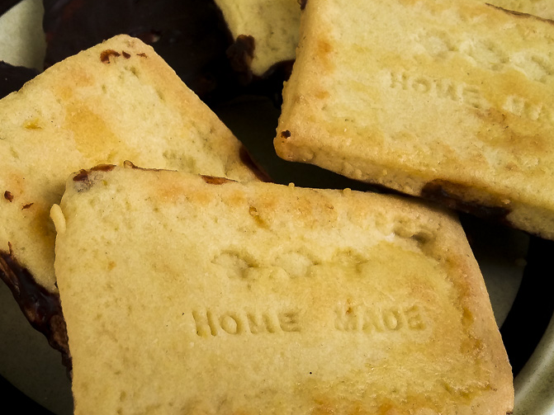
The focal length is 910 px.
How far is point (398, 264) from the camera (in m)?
0.159
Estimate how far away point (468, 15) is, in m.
0.178
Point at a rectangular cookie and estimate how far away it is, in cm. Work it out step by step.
Position in the image: (267, 327)
Opposite edges: (62, 304), (504, 350)
Span in pixels = sqrt((504 - 62)^2 + (350 - 304)^2) = 444 px
Real span ≈ 7.2 cm
Depth = focal length * real span / span in pixels = 910 * 7.2 / 444 = 14.8 cm
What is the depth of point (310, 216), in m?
0.159
